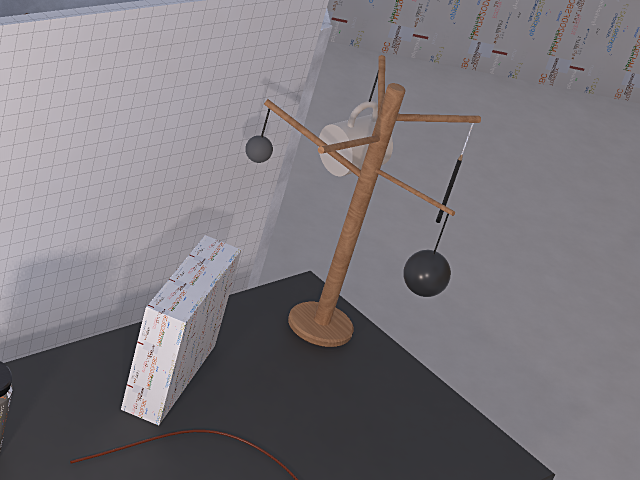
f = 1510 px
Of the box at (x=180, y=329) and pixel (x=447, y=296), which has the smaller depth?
The box at (x=180, y=329).
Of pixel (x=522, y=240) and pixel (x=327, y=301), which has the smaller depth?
Pixel (x=327, y=301).
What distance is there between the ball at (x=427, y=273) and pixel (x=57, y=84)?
1.8 ft.
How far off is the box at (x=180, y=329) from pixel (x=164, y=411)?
0.5 ft.
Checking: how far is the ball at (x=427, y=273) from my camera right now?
6.8 ft.
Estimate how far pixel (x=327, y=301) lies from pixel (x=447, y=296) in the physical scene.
5.2 ft.
